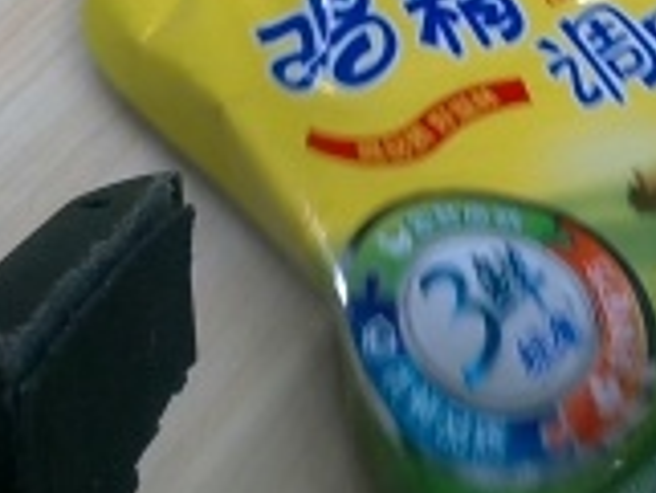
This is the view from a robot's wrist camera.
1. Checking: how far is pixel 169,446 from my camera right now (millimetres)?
Somewhere near 129 millimetres.
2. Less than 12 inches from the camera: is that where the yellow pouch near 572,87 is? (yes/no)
yes
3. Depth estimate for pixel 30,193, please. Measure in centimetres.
Roughly 14.3 centimetres from the viewpoint.
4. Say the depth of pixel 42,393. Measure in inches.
2.6 inches or so.
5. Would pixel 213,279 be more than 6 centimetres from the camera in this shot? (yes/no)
yes
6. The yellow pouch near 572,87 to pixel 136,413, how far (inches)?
3.3 inches or so.
